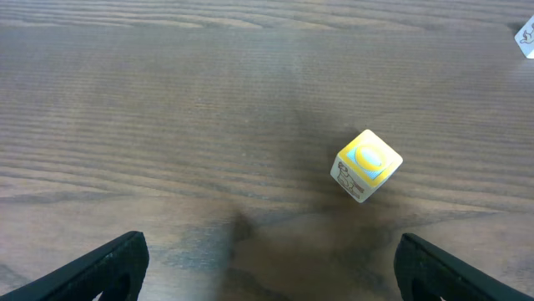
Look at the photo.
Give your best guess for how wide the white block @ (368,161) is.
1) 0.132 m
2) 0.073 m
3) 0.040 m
3) 0.040 m
